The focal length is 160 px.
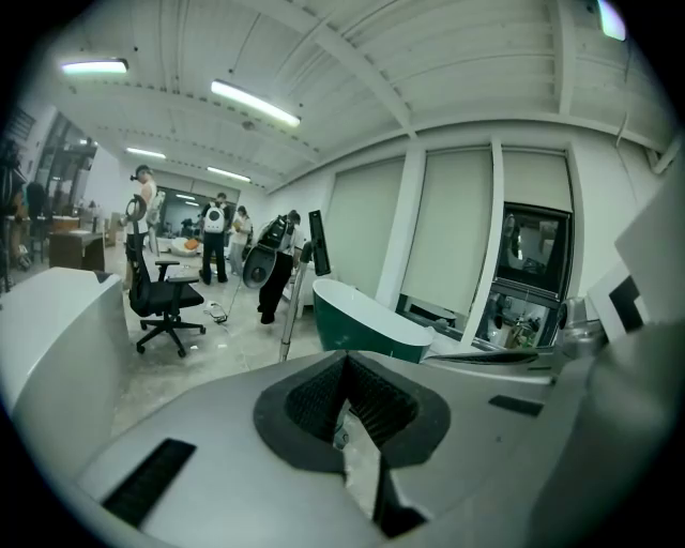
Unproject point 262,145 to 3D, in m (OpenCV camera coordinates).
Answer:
(-1.732, -2.658, 2.677)

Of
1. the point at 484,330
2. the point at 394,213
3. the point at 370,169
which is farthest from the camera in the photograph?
the point at 370,169

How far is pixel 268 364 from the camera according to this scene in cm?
116.8

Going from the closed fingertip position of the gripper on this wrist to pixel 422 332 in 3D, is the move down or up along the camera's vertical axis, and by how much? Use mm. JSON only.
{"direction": "down", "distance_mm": 501}

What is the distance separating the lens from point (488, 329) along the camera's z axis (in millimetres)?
1217

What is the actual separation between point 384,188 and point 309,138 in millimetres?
1707

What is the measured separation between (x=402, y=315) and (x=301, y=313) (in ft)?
4.597

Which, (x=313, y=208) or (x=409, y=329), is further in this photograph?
(x=313, y=208)

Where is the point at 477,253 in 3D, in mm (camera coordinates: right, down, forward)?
(1289, -174, 1308)

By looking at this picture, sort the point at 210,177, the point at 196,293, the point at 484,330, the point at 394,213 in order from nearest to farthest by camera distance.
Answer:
the point at 196,293 → the point at 484,330 → the point at 394,213 → the point at 210,177

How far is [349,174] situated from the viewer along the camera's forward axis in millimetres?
2746

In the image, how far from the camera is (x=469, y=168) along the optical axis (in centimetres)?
135.0

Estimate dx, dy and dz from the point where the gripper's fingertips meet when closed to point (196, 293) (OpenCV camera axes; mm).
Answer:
(-1261, 140, 964)

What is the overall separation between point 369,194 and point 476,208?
4.982 ft

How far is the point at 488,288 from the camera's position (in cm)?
109.2

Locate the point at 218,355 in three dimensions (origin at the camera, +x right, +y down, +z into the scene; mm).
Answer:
(-1038, 700, 1041)

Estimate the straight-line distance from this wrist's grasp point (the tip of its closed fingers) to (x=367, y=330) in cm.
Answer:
117.0

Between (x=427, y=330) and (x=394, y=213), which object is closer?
(x=427, y=330)

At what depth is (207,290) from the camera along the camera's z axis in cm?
213.9

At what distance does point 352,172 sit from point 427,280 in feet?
7.524

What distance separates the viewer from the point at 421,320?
75.82 inches

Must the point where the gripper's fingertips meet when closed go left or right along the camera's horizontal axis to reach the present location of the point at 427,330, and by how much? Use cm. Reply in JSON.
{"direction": "right", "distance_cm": 80.1}

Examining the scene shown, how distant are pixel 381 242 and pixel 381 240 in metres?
0.030

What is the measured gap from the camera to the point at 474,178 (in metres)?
1.316

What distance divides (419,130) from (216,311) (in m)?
3.337

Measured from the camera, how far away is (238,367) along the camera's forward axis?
1.016m

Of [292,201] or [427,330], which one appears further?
[292,201]
